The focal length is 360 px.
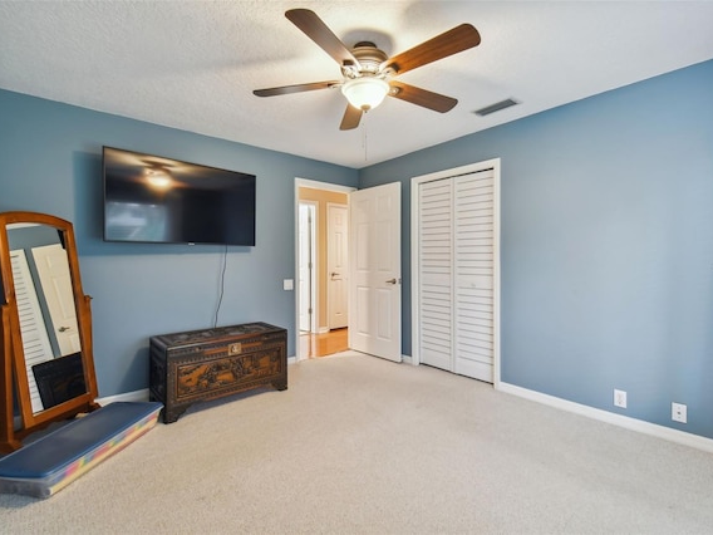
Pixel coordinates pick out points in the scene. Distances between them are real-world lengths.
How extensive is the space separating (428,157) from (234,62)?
234 centimetres

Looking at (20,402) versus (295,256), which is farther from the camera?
(295,256)

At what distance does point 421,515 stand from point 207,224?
2802 millimetres

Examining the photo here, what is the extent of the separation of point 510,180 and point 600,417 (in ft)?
6.69

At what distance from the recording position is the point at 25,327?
93.0 inches

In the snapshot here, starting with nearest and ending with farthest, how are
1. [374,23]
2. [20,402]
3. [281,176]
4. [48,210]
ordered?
1. [374,23]
2. [20,402]
3. [48,210]
4. [281,176]

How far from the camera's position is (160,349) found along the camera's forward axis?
2.84m

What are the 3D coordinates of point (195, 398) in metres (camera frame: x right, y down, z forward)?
(-1.27, 1.03, 2.82)

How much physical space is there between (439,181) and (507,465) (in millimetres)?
2728

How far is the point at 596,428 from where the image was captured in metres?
2.57

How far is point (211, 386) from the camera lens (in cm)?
292

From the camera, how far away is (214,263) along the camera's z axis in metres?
3.56

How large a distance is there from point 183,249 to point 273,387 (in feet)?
5.06

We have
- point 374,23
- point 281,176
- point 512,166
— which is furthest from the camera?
point 281,176

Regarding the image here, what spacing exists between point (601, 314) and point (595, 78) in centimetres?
167

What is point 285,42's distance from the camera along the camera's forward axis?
2.01 m

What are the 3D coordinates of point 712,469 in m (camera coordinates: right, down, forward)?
(2.05, 1.16, 2.08)

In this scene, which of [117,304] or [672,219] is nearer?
[672,219]

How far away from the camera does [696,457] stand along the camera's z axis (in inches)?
86.4

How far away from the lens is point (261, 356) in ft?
10.6

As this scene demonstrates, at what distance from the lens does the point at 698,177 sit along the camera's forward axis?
2.30 meters

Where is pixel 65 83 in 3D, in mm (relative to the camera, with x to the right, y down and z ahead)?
(-2001, -1266, 2471)

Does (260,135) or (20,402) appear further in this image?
(260,135)
